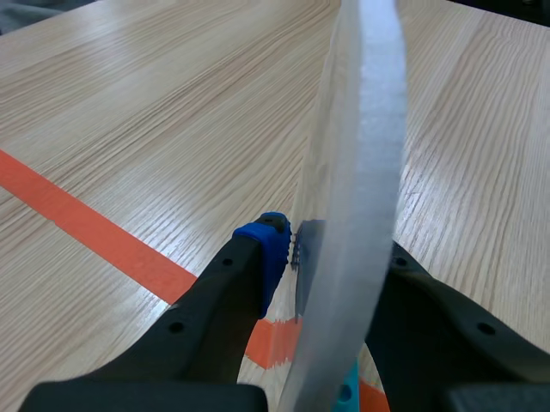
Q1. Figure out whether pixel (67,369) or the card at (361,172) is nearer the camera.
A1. The card at (361,172).

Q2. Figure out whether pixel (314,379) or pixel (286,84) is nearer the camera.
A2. Pixel (314,379).

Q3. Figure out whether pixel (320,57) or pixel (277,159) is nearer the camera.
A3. Pixel (277,159).

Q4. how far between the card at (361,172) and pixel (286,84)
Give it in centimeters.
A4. 27.5 centimetres.

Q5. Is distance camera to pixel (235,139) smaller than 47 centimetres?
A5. Yep.

